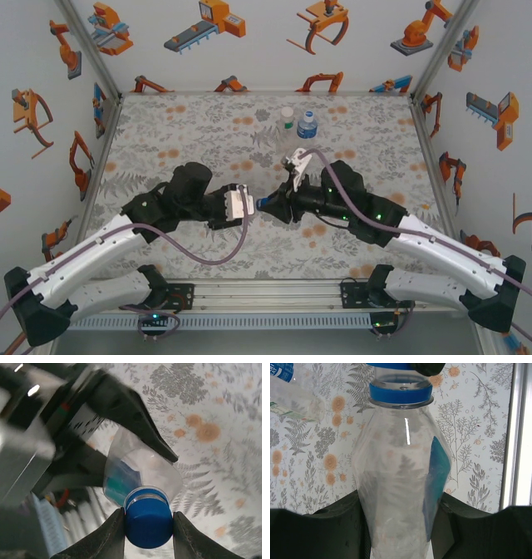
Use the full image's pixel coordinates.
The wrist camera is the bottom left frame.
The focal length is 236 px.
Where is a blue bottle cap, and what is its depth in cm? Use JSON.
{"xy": [149, 518], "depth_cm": 13.3}
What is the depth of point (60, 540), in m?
0.47
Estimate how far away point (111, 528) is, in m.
0.11
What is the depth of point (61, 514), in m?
0.48
